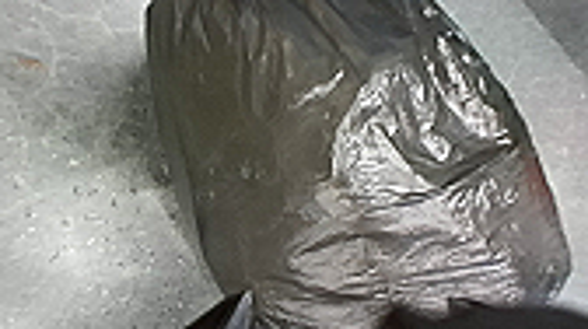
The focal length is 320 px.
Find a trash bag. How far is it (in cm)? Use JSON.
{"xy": [264, 159], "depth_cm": 16.4}
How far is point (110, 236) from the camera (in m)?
0.299
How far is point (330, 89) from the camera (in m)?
0.156
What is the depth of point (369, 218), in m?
0.153
